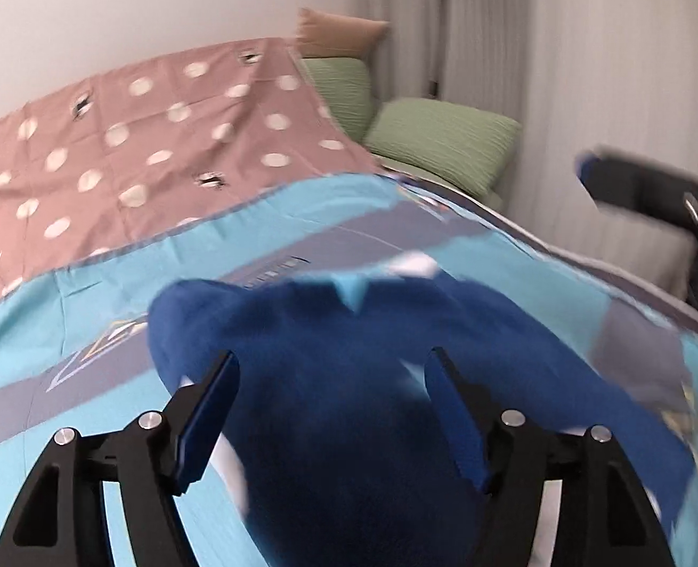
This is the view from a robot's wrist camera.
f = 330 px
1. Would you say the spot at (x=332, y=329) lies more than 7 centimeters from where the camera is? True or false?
true
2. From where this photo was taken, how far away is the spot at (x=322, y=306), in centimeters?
The spot at (x=322, y=306) sits about 17.7 centimeters away.
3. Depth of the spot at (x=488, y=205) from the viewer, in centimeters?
Around 95.8 centimeters.
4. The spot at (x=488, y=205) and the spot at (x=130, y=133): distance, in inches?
That's roughly 43.9 inches.
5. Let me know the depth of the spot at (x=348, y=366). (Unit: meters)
0.146 meters or so.
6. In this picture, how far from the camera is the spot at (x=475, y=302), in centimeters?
The camera is 18.6 centimeters from the spot at (x=475, y=302).
